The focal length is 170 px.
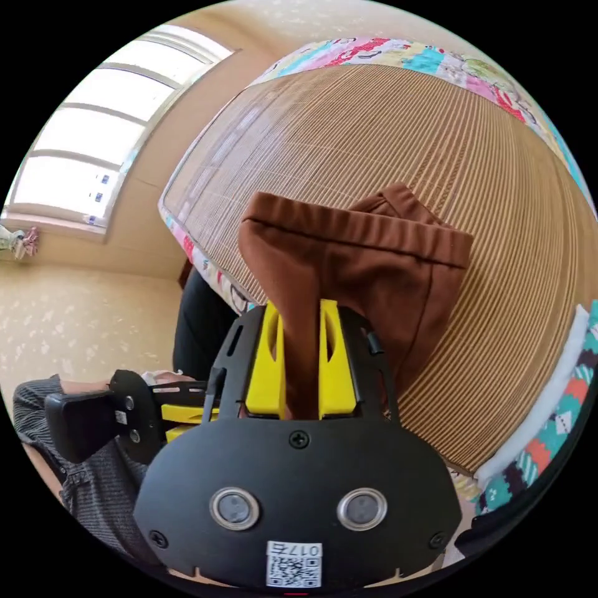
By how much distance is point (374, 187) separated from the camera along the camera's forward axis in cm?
17.5

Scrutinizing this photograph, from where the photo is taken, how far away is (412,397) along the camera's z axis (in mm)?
147

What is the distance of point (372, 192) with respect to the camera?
0.583 feet
